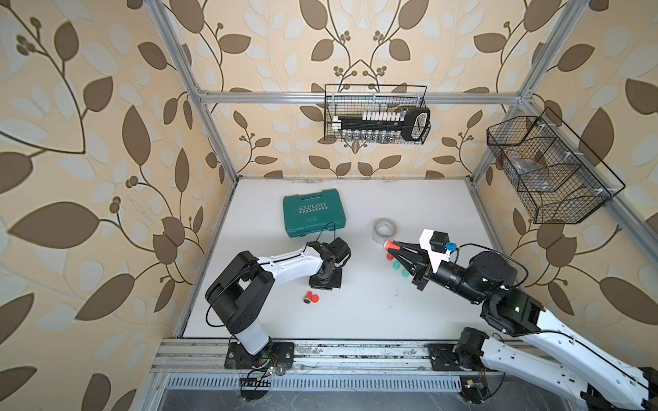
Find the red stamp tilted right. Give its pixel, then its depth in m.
(307, 300), 0.849 m
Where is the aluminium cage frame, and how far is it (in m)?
(529, 98), 0.896 m
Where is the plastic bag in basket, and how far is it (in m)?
(534, 176), 0.715 m
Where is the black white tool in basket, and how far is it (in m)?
(413, 124), 0.853 m
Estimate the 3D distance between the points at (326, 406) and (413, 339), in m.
0.31
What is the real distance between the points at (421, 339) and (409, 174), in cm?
73.9
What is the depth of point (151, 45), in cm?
74.6
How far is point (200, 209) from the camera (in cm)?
99.7
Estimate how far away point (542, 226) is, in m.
0.87
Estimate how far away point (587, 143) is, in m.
0.68
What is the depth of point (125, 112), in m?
0.65
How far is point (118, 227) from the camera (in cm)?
62.7
